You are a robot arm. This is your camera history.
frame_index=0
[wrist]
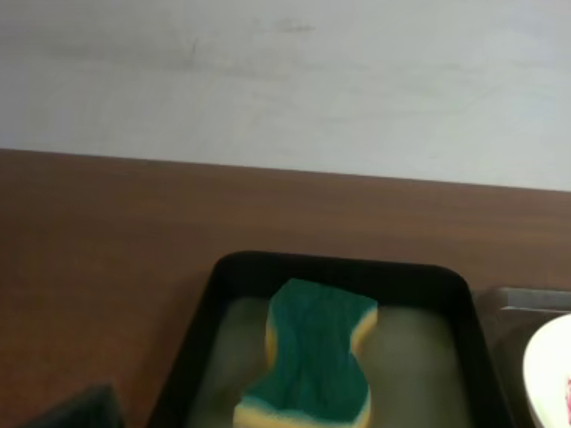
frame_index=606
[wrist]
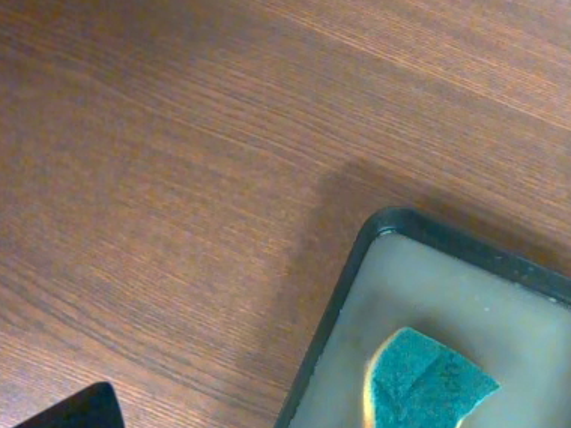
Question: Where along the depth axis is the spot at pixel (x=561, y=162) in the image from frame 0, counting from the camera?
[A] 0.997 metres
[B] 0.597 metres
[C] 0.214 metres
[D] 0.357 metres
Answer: [B]

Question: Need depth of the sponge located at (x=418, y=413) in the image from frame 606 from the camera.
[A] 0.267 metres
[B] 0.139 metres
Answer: [A]

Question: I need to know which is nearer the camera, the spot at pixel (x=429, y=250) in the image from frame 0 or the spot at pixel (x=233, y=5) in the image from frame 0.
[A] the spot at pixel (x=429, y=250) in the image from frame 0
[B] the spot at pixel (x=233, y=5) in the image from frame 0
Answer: [A]

